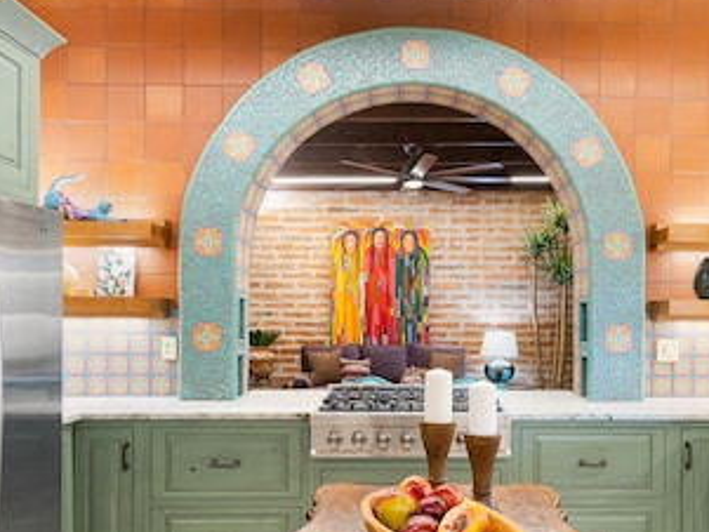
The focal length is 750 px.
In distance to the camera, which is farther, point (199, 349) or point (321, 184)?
point (321, 184)

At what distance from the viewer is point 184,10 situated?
4038mm

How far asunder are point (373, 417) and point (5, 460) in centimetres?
140

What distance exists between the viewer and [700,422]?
324 cm

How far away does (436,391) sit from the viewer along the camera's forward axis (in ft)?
6.50

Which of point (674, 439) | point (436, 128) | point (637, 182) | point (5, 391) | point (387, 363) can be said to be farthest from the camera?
point (387, 363)

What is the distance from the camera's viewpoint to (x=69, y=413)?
131 inches

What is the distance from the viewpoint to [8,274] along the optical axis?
8.70 feet

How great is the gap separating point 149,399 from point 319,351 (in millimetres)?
3494

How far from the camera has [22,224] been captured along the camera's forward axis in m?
2.75

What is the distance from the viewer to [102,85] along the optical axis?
406 cm

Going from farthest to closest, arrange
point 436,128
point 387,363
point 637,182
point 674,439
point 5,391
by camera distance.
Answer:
point 387,363
point 436,128
point 637,182
point 674,439
point 5,391

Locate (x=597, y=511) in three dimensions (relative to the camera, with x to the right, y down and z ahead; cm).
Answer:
(109, 111, 324)

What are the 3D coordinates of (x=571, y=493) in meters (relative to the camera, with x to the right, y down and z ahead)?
(0.98, 1.02, 3.25)

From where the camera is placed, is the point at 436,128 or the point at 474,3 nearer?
the point at 474,3

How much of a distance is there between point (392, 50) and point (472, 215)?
4.12 meters

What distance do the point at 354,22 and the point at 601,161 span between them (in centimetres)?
145

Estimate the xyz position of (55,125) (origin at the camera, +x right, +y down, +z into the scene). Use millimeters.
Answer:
(-1500, -700, 4071)

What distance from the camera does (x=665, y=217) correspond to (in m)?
3.85

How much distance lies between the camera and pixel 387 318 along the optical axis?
301 inches

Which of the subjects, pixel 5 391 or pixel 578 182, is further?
pixel 578 182

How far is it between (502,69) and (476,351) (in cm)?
435

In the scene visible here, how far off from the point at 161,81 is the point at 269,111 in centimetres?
61
